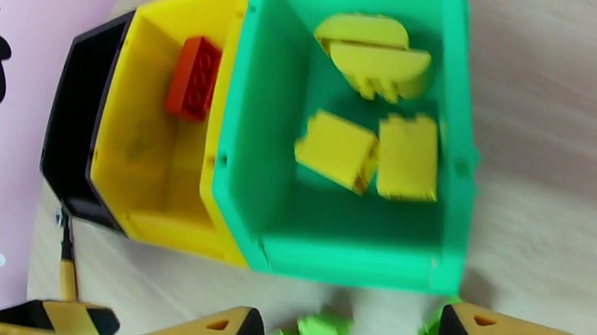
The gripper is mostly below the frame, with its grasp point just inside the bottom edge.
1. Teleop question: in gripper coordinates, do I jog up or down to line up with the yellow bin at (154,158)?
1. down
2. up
1. down
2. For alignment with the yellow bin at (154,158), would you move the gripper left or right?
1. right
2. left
2. left
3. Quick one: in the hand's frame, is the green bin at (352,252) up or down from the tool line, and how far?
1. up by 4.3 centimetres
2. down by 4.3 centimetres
2. down by 4.3 centimetres
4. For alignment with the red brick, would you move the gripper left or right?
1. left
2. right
1. left
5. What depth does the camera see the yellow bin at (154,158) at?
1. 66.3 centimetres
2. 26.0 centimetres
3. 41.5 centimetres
2. 26.0 centimetres
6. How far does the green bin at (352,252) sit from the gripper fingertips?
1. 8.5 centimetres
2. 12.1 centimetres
1. 8.5 centimetres
